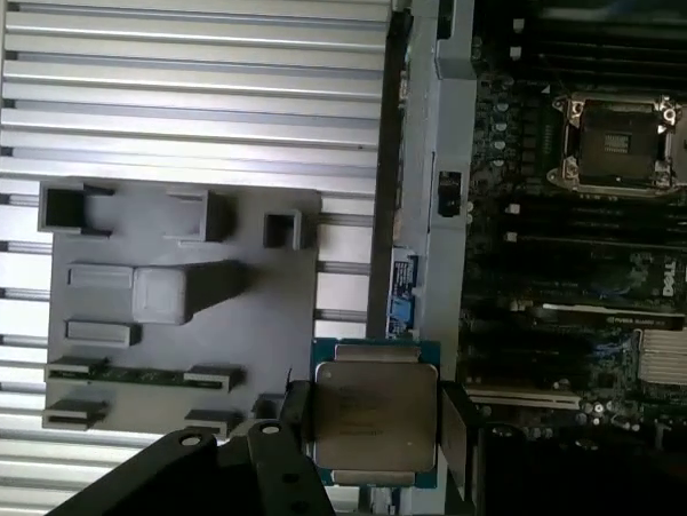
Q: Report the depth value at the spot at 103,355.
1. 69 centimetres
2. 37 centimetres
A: 2
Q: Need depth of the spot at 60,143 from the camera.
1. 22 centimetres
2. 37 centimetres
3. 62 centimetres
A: 2
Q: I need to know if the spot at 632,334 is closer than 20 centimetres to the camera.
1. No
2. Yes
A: 1
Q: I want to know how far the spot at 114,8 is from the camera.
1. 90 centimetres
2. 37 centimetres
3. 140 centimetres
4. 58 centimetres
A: 2
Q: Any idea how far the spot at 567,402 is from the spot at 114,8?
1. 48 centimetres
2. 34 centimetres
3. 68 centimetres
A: 1
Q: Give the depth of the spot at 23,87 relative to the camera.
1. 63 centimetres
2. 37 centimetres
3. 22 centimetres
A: 2
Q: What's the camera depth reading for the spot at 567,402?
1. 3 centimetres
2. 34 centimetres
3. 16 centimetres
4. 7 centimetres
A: 2
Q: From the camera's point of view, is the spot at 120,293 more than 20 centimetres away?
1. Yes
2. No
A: 1
